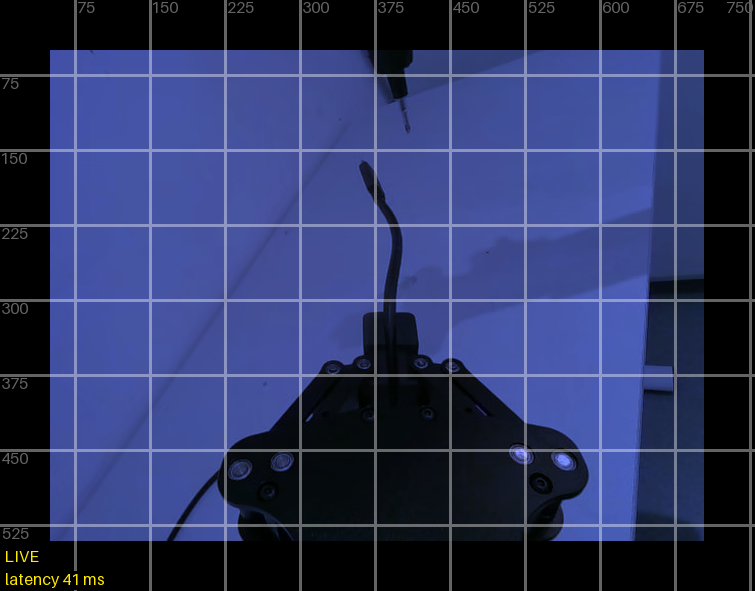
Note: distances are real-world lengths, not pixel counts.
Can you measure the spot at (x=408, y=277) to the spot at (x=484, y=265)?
8.1 centimetres.
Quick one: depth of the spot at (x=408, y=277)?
43.6 centimetres.
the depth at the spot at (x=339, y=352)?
38.6 centimetres.
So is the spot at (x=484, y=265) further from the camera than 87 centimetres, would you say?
No.
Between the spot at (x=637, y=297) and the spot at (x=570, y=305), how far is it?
4.9 centimetres.
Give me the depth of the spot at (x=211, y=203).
59.3 centimetres.
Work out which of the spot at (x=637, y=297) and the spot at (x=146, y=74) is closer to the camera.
The spot at (x=637, y=297).
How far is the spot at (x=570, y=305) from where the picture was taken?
33.6 centimetres.
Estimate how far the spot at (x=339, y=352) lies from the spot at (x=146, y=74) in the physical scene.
44.9 centimetres.
